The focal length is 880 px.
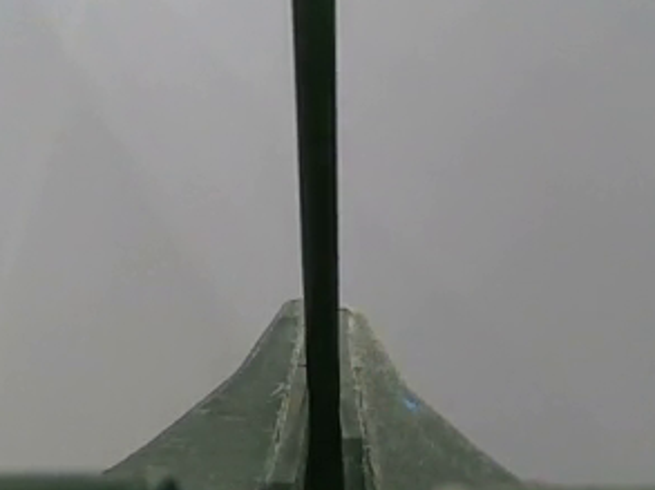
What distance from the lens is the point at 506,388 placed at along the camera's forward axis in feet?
2.224

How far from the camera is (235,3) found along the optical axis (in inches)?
26.31

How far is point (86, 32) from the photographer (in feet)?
2.241

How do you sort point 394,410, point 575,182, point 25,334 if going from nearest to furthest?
1. point 394,410
2. point 575,182
3. point 25,334

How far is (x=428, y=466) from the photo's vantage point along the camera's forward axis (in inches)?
3.22

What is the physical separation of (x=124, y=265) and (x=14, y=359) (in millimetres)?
124

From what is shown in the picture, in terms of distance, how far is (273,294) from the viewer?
0.688m

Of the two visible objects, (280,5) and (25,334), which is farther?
(25,334)

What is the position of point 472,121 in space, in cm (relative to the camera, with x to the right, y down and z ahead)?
(11.0, -9.3, 65.9)

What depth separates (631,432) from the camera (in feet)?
2.212

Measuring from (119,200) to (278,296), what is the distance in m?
0.147

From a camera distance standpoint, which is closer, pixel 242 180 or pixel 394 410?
pixel 394 410

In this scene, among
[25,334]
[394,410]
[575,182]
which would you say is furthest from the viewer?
[25,334]

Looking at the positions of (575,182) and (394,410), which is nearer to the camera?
(394,410)

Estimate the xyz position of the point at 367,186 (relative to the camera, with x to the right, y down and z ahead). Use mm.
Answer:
(31, -45, 671)

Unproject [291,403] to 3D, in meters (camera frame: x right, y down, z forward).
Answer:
(-0.004, 0.018, 0.102)

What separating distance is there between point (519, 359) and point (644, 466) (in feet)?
0.421

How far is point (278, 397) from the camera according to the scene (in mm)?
101

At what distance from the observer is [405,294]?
2.222 feet

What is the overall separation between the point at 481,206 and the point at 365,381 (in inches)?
22.38

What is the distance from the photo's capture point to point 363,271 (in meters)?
0.678

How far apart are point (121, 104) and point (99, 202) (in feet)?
0.262

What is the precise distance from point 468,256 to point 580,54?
17.2 centimetres
